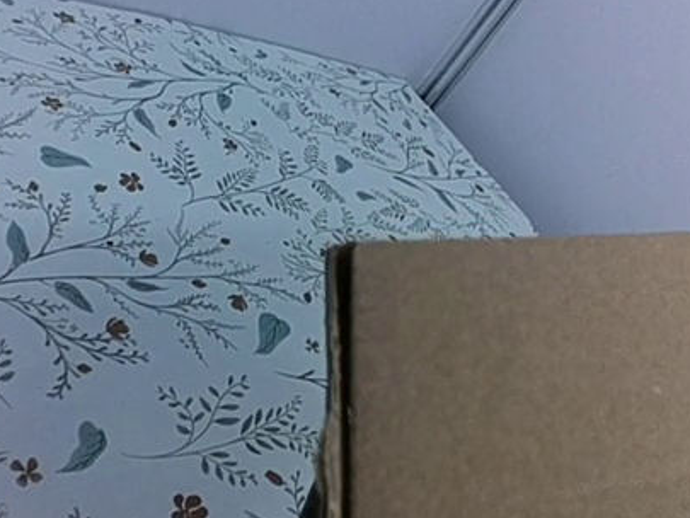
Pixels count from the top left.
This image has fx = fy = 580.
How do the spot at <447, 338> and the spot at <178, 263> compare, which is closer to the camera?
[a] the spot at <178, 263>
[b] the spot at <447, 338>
[b]
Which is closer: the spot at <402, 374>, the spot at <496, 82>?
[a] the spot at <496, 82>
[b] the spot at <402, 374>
[b]
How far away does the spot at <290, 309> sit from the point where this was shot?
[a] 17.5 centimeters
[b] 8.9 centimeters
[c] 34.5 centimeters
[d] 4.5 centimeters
[c]
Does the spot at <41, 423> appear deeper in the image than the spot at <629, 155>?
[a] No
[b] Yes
[a]
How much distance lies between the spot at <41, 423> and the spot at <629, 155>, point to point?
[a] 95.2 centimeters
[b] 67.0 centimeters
[b]
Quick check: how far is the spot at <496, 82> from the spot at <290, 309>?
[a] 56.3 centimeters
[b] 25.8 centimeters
[a]
